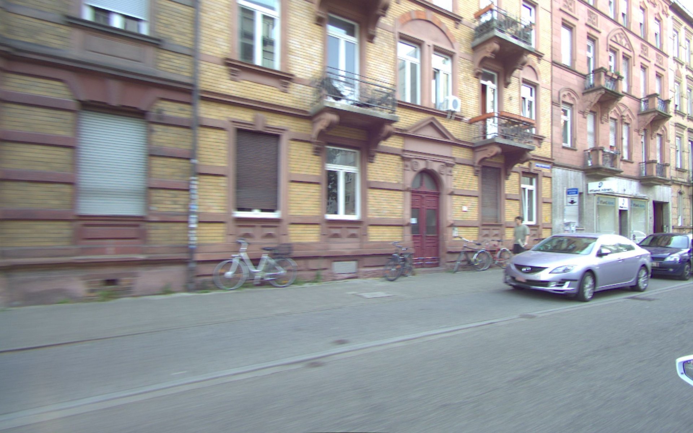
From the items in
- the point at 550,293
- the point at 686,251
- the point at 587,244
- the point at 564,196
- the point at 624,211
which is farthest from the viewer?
the point at 624,211

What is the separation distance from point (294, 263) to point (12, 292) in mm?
5333

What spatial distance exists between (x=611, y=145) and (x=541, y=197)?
7689mm

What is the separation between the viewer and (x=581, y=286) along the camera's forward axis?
25.1ft

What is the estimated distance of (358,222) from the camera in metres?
10.5

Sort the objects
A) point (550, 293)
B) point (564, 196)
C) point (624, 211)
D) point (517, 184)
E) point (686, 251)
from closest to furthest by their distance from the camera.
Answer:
1. point (550, 293)
2. point (686, 251)
3. point (517, 184)
4. point (564, 196)
5. point (624, 211)

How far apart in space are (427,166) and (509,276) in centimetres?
479

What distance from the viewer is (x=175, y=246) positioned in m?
7.88

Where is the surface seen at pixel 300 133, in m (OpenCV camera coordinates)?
(-1.30, -2.19, 9.48)

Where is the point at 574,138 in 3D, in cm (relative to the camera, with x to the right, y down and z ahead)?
(1071, -369, 1687)

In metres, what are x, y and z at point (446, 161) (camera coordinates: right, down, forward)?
(3.35, -1.92, 12.23)

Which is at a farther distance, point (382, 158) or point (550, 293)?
point (382, 158)

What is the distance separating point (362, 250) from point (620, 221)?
17215 millimetres

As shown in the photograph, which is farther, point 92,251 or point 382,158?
point 382,158

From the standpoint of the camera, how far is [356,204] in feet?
34.9

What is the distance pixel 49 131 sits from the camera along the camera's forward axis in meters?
6.76

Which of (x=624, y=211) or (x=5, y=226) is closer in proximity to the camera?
(x=5, y=226)

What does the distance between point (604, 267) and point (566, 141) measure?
427 inches

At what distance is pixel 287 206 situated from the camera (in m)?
9.29

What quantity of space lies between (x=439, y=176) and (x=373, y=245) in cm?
360

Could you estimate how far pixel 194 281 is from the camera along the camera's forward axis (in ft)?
26.0

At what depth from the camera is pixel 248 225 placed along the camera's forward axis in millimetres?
8823

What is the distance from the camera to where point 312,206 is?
9659mm
